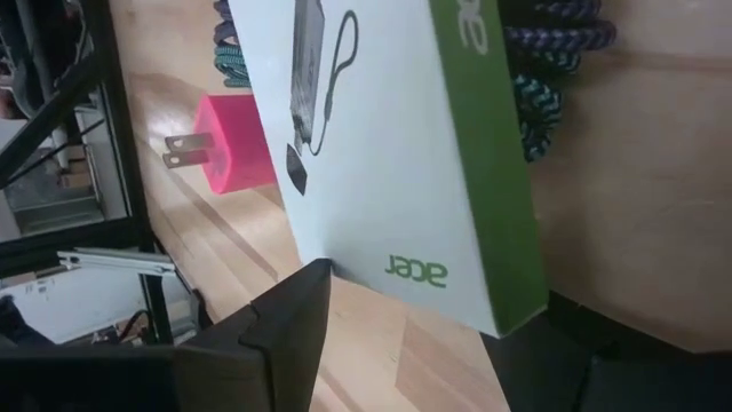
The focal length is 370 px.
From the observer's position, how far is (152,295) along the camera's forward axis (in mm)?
505

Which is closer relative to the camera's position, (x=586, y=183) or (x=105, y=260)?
(x=586, y=183)

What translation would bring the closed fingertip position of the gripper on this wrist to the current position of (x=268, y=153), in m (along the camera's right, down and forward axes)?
(-0.049, -0.040, 0.037)

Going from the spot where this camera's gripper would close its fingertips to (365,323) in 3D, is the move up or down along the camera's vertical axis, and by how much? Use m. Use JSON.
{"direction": "down", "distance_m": 0.031}

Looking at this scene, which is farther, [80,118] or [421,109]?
[80,118]

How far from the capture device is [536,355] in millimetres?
73

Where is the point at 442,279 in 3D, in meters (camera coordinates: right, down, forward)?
(0.015, 0.014, 0.071)

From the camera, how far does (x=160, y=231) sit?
411 mm

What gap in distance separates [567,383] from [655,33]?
0.07m

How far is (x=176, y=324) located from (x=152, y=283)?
0.08 metres

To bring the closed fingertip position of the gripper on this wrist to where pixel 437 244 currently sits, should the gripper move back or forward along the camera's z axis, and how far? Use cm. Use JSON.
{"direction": "back", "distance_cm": 4.0}

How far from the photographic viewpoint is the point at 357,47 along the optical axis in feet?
0.23

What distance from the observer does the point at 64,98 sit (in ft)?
1.40

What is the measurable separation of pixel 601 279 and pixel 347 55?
0.08 m

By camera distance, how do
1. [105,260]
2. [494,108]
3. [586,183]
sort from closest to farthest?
[494,108] → [586,183] → [105,260]

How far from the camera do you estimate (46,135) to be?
0.44 m

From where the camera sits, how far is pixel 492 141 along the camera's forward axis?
6.2 cm

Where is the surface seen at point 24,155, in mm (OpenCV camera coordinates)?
(-397, -62, 427)

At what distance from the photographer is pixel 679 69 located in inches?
2.71

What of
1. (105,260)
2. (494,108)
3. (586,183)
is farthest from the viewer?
(105,260)

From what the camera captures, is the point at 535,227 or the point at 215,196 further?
the point at 215,196

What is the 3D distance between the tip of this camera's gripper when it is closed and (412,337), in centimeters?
4.5

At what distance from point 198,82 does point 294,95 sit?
175mm

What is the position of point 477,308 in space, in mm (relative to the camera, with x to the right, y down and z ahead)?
(20, 18, 66)

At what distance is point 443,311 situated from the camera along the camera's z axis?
0.245 feet

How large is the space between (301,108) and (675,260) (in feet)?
0.30
